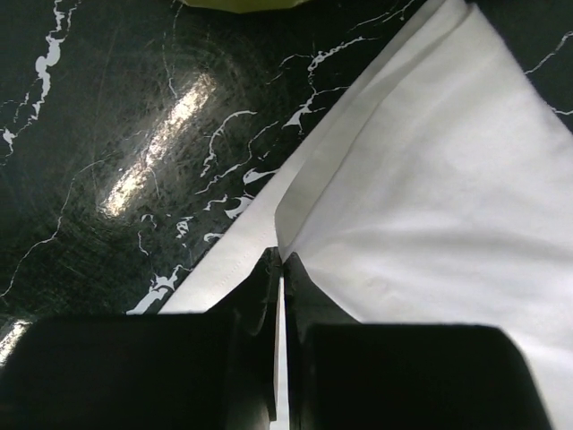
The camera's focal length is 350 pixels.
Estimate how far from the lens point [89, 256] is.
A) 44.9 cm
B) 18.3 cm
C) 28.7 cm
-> B
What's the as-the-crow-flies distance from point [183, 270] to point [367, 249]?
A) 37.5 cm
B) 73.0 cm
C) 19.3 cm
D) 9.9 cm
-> D
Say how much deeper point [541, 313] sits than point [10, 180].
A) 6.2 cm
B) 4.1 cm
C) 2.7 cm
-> B
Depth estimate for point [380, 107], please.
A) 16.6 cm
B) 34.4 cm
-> A
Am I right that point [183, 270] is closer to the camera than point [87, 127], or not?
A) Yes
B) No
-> B
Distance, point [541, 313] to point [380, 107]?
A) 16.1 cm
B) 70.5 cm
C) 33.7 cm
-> A
